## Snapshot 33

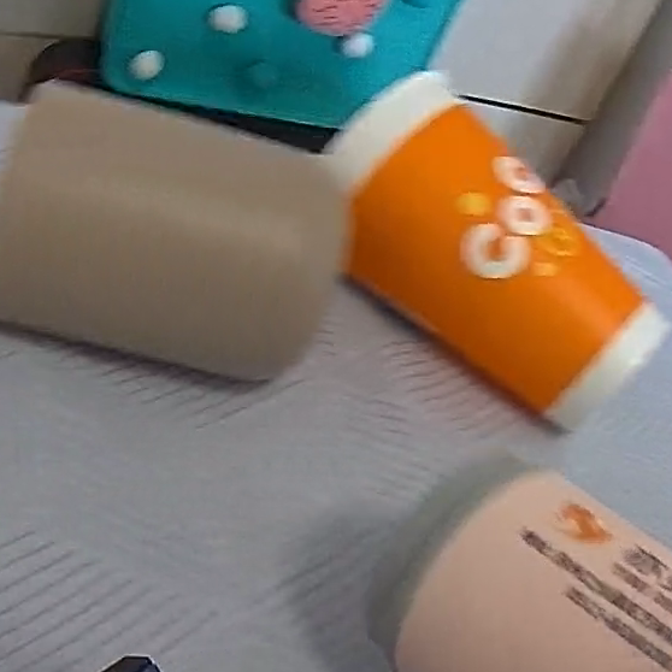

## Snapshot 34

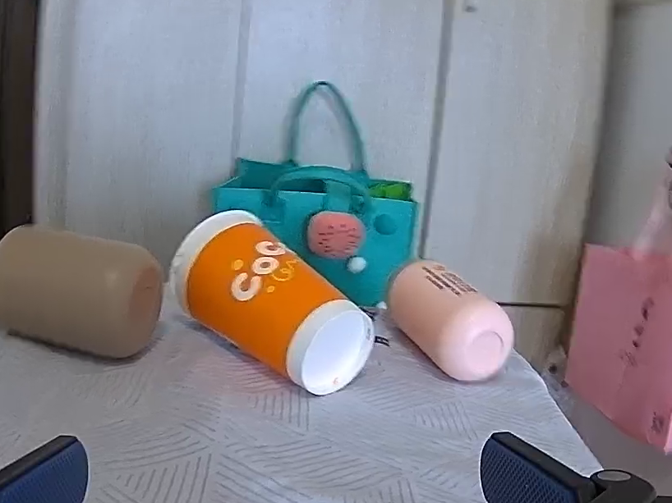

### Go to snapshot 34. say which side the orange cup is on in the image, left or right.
left

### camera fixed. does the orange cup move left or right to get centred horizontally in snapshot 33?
left

